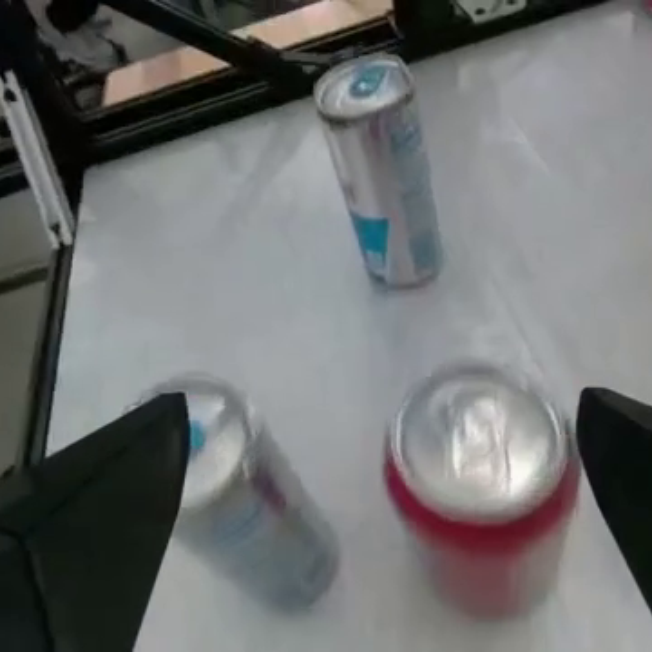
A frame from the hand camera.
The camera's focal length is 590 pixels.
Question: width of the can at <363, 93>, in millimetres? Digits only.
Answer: 51

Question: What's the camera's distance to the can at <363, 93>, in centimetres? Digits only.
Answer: 30.1

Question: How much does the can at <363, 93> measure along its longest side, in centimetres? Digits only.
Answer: 13.9

